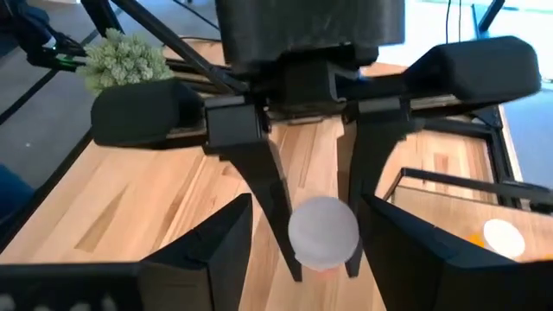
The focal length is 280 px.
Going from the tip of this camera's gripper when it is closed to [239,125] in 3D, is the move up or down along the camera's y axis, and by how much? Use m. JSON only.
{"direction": "up", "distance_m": 0.031}

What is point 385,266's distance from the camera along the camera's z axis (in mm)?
82

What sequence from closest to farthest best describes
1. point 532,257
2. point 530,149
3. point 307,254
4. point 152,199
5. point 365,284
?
point 307,254, point 532,257, point 365,284, point 152,199, point 530,149

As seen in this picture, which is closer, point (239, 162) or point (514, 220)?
point (239, 162)

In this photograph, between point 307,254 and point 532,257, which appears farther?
point 532,257

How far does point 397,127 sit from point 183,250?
10.7 centimetres

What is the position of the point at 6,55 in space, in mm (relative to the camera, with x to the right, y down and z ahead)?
(-2014, -730, 2027)

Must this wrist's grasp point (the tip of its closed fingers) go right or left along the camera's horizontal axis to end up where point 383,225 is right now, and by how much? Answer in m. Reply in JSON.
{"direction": "right", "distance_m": 0.019}

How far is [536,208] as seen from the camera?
0.932 feet

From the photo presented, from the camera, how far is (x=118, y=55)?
468 millimetres

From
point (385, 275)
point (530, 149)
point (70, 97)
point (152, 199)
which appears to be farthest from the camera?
point (70, 97)

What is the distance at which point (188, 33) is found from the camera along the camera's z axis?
69.5 centimetres

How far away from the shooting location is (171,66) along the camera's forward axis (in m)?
0.616

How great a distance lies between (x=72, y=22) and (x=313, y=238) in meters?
2.969

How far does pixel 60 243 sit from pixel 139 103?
0.457 metres

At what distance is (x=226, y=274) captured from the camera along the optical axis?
0.072 meters

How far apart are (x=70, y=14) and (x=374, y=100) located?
10.088 ft

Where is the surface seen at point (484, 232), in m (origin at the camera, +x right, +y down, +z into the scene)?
(0.149, 0.057, 0.204)

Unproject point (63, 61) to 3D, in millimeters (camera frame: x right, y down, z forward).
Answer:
(-507, -218, 641)

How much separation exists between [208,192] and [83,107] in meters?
1.738

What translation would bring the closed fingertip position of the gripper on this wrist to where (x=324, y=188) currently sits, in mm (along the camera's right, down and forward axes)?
(59, 35, 349)

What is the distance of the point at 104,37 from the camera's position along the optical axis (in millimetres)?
519

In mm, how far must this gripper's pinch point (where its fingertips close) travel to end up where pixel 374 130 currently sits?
47

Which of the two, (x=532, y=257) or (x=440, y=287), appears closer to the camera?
(x=440, y=287)

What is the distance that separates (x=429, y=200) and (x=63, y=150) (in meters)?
1.869

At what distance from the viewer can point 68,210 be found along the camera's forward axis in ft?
1.462

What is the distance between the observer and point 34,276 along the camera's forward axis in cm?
3.4
